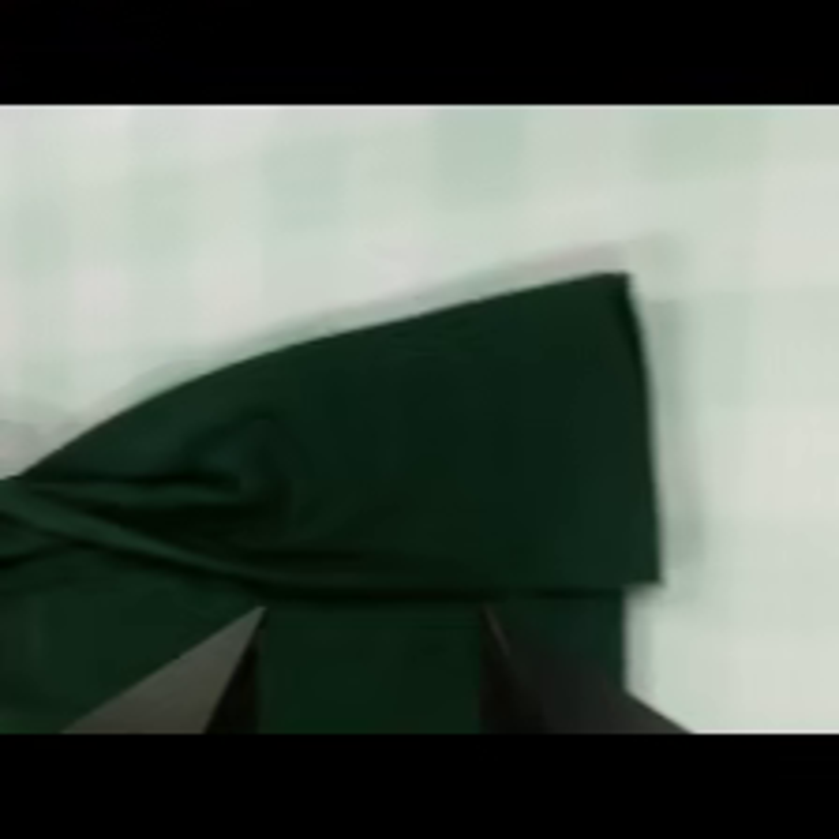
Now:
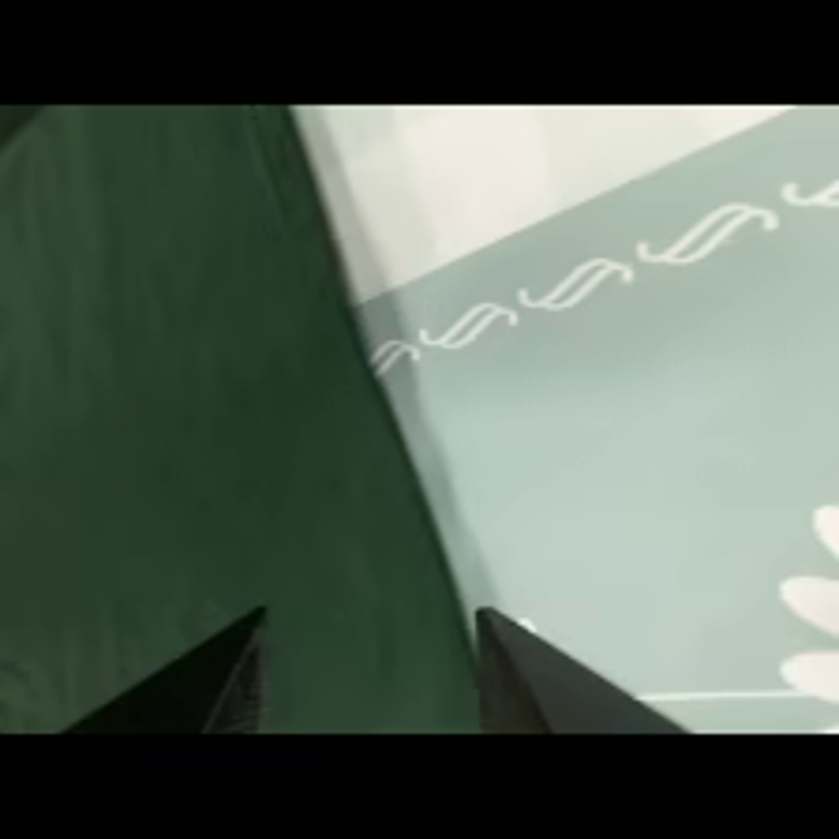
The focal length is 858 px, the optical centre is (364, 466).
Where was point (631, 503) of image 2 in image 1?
out of view
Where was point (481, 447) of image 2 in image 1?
out of view
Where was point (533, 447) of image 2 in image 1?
out of view
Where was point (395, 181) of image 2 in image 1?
out of view
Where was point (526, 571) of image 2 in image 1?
out of view
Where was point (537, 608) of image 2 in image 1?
out of view
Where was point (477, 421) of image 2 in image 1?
out of view
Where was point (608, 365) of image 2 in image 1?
out of view
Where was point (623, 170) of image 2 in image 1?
out of view
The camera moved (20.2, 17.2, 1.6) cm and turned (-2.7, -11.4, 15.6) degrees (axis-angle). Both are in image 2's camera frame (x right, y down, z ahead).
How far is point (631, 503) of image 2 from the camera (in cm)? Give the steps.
Match in image 1: out of view, so can't triangulate
Depth by eye ≈ 24.7 cm
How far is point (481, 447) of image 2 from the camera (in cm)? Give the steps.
Match in image 1: out of view, so can't triangulate
Depth by eye ≈ 27.4 cm
